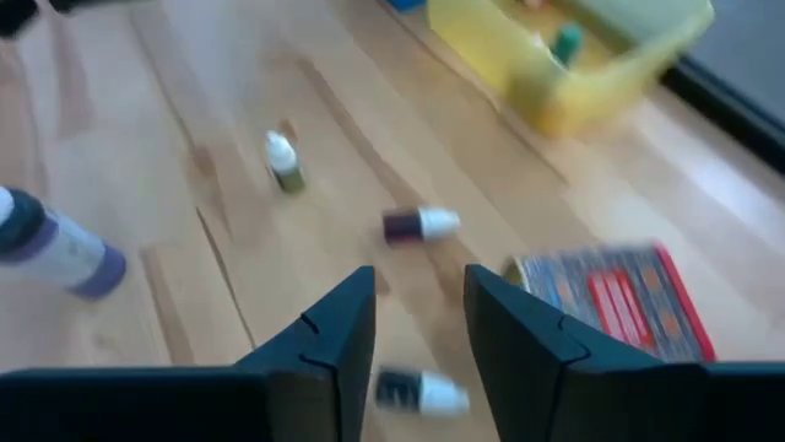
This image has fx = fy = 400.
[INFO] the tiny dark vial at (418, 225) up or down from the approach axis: down
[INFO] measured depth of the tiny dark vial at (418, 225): 24.9 cm
